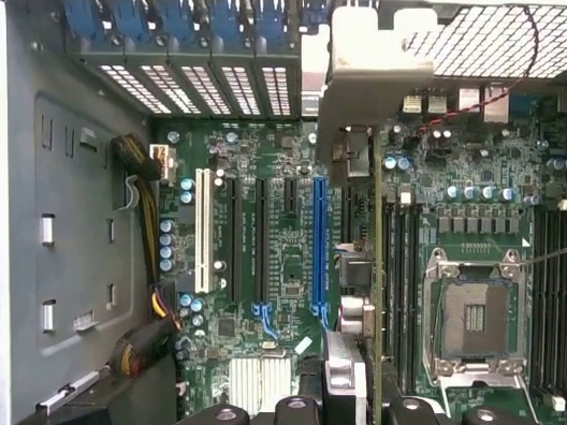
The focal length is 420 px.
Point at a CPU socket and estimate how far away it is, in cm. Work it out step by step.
Pixel: (470, 321)
Edge pixels: (474, 261), (474, 372)
Apparent span = 372 - 261 = 111 px
True span ≈ 8.2 cm
Depth = focal length · true span / apparent span = 420 · 8.2 / 111 = 31.0 cm
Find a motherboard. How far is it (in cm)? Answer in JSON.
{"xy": [289, 274], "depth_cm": 30.6}
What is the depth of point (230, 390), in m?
0.302
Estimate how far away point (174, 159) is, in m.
0.296
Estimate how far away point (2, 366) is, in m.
0.160
